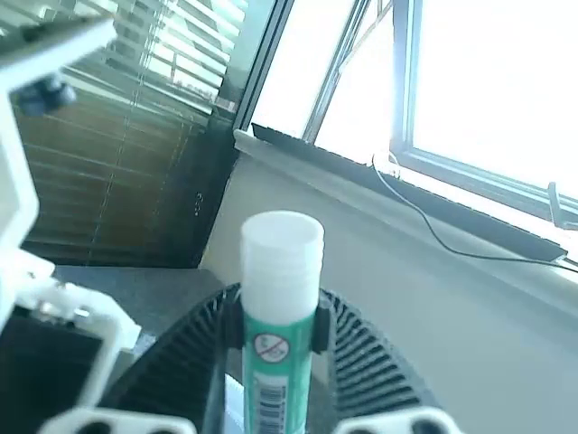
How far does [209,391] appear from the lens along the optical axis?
8.4cm

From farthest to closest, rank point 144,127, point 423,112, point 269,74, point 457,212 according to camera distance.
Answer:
point 423,112
point 269,74
point 144,127
point 457,212

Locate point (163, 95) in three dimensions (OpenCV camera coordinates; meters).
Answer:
(-0.210, -0.189, 0.631)

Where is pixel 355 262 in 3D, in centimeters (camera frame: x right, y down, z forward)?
(7.1, 5.8, 51.9)

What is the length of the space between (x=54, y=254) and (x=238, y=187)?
295 mm

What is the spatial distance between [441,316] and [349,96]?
59.9cm

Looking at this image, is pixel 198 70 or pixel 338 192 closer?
pixel 338 192

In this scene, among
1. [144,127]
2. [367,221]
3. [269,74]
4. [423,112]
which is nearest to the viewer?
[367,221]

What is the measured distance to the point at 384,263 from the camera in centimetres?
49.1

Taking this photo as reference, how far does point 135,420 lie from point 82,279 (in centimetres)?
56.9

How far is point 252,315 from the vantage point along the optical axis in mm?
111

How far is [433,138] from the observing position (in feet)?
3.065

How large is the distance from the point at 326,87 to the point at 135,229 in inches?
18.97

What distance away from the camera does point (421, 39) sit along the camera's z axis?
0.865 meters

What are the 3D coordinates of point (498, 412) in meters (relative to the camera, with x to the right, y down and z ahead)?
(0.192, 0.189, 0.396)

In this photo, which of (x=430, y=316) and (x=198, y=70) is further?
(x=198, y=70)

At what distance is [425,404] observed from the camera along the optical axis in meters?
0.081

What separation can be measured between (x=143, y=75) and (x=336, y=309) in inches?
23.41

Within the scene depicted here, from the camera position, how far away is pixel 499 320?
40.2cm

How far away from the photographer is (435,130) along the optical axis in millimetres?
924

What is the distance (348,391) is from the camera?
84 millimetres

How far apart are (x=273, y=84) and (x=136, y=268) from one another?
1.364ft
